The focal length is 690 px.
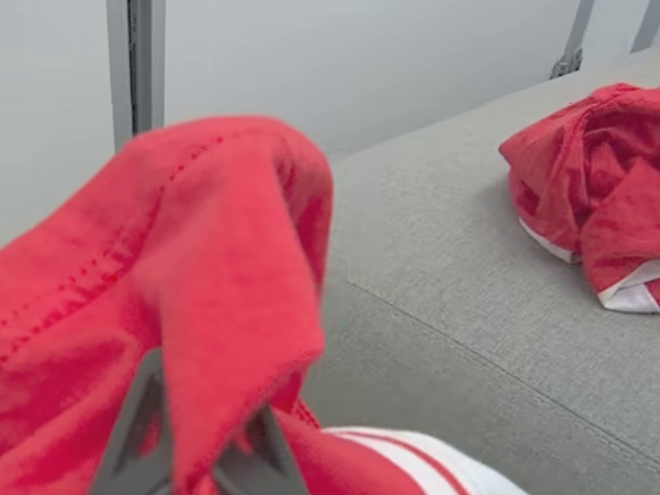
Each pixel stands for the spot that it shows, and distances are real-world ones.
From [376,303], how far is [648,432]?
0.182m

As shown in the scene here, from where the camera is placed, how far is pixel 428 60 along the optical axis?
1196 millimetres

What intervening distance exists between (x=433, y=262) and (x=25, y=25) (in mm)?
440

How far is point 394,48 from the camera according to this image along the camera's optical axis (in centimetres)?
110.4

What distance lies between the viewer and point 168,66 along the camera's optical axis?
791 mm

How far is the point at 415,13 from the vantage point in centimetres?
110.9

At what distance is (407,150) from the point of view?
67.9 centimetres

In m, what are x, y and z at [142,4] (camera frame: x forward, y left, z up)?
(0.731, 0.198, 0.257)

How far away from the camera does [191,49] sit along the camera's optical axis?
0.806 metres

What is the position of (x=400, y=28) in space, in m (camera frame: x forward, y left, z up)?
(1.096, -0.101, 0.324)

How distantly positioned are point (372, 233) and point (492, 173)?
0.137m

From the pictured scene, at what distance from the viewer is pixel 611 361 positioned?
1.428 feet

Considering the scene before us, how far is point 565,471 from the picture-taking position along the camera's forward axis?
0.409m

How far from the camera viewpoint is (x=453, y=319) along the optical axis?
47.3 cm

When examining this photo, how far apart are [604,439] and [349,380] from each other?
0.167 metres

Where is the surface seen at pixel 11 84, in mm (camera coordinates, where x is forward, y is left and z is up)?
(644, 306, 160)
